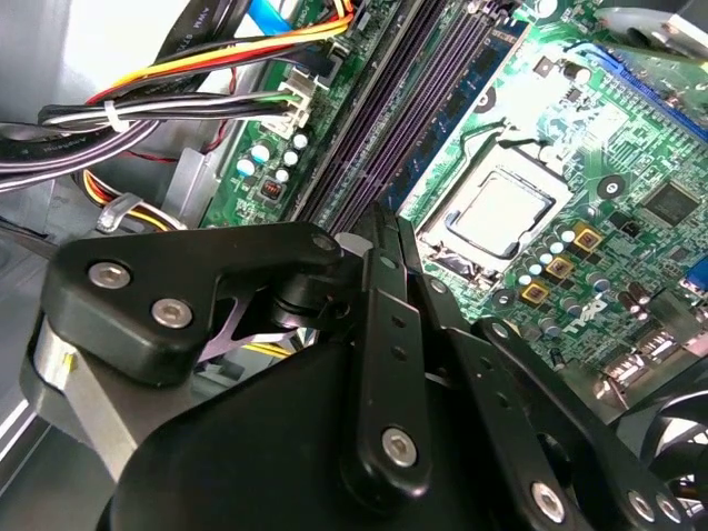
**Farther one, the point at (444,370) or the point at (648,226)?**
The point at (648,226)

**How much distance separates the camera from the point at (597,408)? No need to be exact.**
~24 cm

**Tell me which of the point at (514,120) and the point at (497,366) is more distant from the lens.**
The point at (514,120)

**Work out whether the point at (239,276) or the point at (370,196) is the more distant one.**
The point at (370,196)

